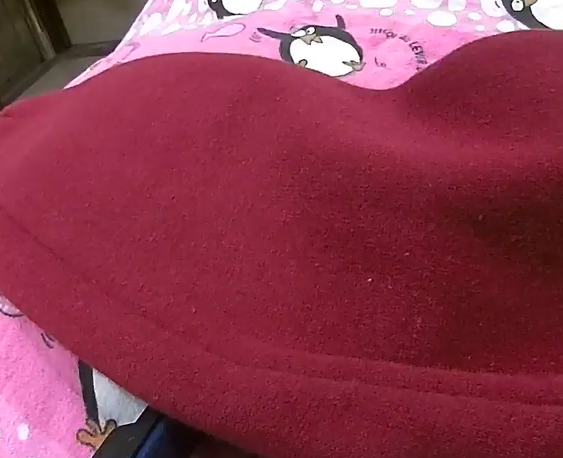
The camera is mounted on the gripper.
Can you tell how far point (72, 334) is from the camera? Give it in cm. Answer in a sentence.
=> Looking through the camera, point (72, 334) is about 10.7 cm away.
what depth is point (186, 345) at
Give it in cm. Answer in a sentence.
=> The depth of point (186, 345) is 9.7 cm.
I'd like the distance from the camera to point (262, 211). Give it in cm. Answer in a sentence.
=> The distance from the camera to point (262, 211) is 11.7 cm.
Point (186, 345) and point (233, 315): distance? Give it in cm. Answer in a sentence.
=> The vector from point (186, 345) to point (233, 315) has a length of 1.2 cm.
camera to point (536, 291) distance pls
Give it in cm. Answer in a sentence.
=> The estimated depth of point (536, 291) from the camera is 8.8 cm.
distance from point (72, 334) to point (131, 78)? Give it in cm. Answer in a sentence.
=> Point (72, 334) and point (131, 78) sit about 10.9 cm from each other.
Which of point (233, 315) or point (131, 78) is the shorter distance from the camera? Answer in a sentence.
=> Of point (233, 315) and point (131, 78), nearest the camera position is point (233, 315).
